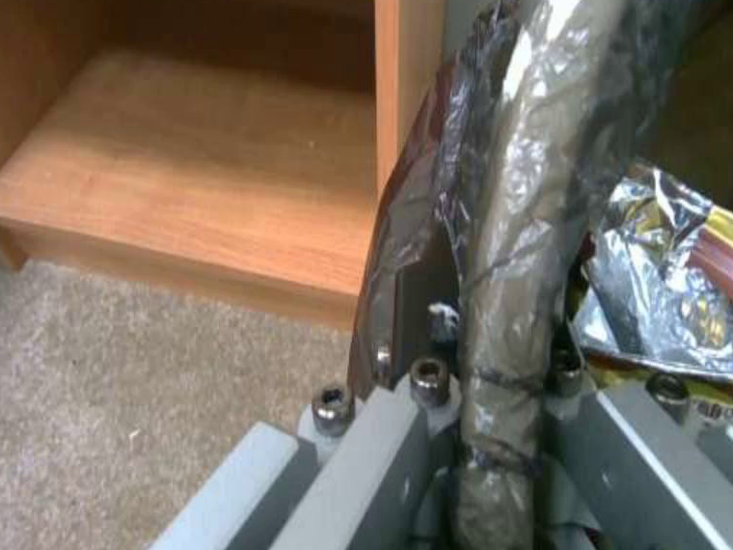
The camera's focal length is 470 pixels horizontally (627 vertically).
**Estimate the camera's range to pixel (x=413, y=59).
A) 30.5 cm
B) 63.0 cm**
A) 30.5 cm

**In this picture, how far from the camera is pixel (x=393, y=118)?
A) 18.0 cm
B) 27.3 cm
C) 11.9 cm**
B) 27.3 cm

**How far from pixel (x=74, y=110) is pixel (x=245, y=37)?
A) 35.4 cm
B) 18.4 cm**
B) 18.4 cm

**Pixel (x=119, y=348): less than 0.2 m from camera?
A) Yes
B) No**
B) No

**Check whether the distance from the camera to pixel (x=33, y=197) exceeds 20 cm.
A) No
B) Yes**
B) Yes

